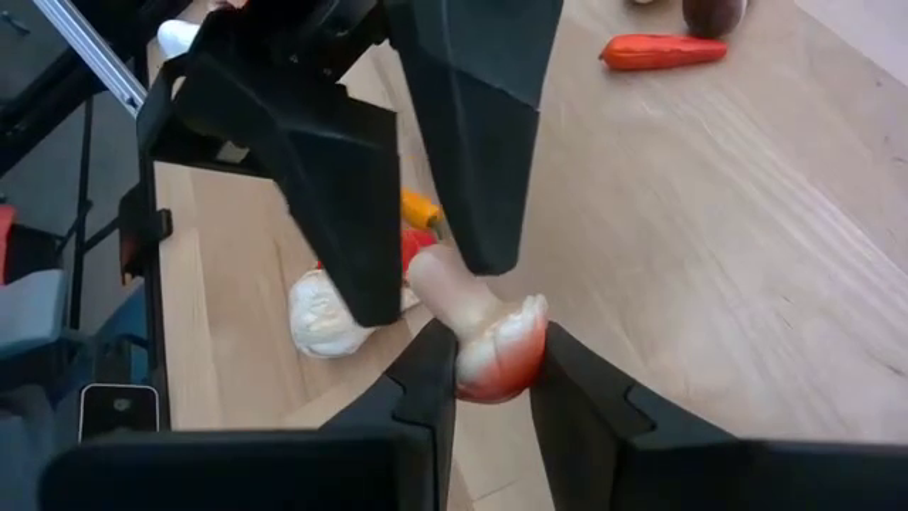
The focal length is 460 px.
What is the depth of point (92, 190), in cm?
231.0
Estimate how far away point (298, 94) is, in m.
0.121
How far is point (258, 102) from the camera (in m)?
0.110
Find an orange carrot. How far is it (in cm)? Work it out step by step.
Pixel: (634, 51)
Endpoints: (602, 52), (725, 52)
Size in the image = 725 - 602 = 123 px
Actual size ≈ 5.5 cm
Distance from the camera = focal length * actual size / size in the image = 460 * 5.5 / 123 = 20.6 cm
